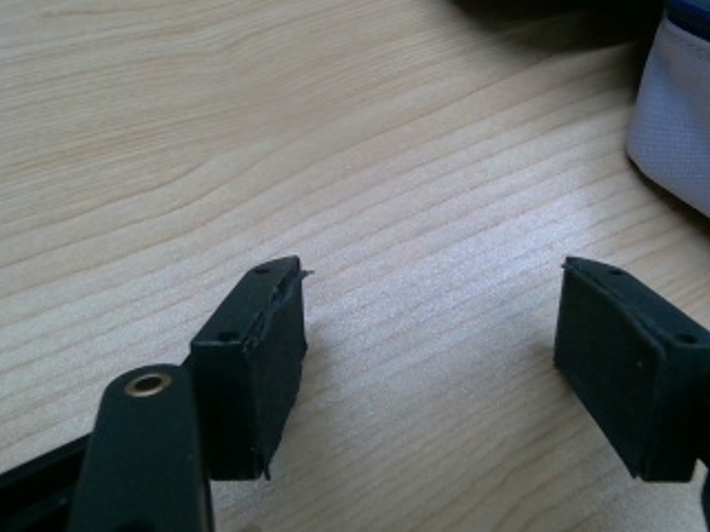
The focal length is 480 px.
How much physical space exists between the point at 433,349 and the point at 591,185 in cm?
6.7

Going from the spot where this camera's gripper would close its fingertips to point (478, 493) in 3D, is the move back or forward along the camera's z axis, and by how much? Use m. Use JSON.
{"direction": "back", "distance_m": 0.019}

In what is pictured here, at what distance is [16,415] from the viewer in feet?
0.35

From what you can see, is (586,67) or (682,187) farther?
(586,67)

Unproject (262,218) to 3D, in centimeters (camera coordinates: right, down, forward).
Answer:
(-2.4, -1.3, 12.9)

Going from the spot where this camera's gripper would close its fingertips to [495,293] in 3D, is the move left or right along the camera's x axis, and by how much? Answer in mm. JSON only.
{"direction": "right", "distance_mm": 18}

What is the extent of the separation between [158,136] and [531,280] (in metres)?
0.11

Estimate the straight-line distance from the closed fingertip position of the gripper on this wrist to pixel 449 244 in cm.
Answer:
1.8

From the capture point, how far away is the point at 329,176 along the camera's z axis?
0.14 metres

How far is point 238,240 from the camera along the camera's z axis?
12.6 cm

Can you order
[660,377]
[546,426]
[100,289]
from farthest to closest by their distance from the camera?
[100,289]
[546,426]
[660,377]

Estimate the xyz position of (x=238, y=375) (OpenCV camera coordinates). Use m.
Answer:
(-0.016, 0.016, 0.069)

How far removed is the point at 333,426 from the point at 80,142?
11.2cm

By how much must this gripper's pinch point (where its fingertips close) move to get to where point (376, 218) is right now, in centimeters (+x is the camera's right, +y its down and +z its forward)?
(-1.1, -2.0, 1.5)

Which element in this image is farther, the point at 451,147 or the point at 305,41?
the point at 305,41

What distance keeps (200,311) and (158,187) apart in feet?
0.14

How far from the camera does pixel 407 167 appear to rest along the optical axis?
136mm

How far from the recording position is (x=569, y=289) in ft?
0.28

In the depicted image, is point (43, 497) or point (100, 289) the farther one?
point (100, 289)

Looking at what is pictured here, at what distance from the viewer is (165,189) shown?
13.6 cm

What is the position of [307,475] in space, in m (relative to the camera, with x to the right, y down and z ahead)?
(-0.009, 0.042, 0.097)

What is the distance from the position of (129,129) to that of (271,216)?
5.6 centimetres

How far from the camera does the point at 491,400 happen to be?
0.336 feet

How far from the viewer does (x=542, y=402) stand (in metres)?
0.10

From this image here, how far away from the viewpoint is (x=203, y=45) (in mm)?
167

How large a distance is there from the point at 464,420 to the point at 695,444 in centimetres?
4.6

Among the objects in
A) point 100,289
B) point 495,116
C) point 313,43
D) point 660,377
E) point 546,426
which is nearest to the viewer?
point 660,377
